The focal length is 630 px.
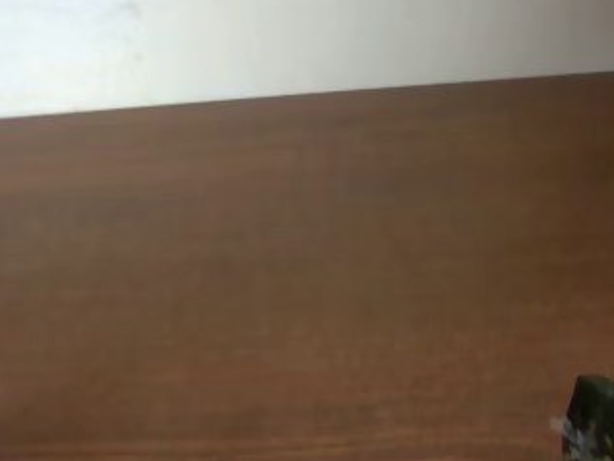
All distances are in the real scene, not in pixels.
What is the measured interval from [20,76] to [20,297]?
293 mm

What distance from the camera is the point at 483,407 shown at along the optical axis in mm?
306

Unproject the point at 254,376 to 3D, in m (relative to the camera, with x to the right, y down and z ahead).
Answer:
(-0.027, 0.073, 0.323)

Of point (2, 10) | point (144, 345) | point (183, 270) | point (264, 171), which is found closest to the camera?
point (144, 345)

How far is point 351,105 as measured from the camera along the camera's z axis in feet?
1.948

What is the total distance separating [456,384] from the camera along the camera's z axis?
318 mm

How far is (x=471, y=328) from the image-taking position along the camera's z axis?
34.9 centimetres

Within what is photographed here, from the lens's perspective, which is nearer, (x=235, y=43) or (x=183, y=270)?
(x=183, y=270)

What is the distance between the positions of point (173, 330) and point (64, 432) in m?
0.079

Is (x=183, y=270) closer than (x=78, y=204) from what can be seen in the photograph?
Yes

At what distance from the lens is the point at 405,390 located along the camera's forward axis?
31.5 cm

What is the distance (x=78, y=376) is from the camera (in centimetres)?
32.5

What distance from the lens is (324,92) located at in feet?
2.045

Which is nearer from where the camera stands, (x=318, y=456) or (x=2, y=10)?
(x=318, y=456)

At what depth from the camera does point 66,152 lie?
0.532m

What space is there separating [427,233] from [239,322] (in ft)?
0.467

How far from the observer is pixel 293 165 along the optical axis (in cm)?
50.1

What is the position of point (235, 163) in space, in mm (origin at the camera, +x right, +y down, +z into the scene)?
(-59, -55, 507)

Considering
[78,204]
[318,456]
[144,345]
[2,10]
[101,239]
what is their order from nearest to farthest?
[318,456] < [144,345] < [101,239] < [78,204] < [2,10]

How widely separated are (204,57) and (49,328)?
327 millimetres

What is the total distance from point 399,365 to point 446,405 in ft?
0.105

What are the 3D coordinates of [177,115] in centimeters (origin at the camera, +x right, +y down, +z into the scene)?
(-12.5, -11.1, 59.0)

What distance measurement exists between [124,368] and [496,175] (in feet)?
0.997
